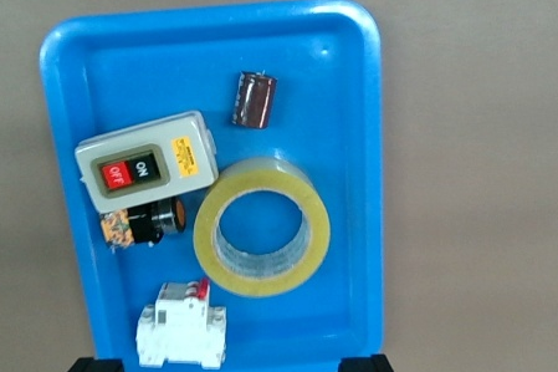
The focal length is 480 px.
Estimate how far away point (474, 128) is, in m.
0.422
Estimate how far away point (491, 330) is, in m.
0.482
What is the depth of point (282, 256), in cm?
43.0
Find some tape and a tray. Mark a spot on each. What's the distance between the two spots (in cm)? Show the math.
Tape: at (321, 232), depth ≈ 39.4 cm
Tray: at (333, 83), depth ≈ 40.7 cm
Gap in the image plane ≈ 12.5 cm
Depth gap = 40.7 − 39.4 = 1.3 cm
Distance = √(gap in the image plane² + depth gap²) = √(12.5² + 1.3²) = 12.6 cm
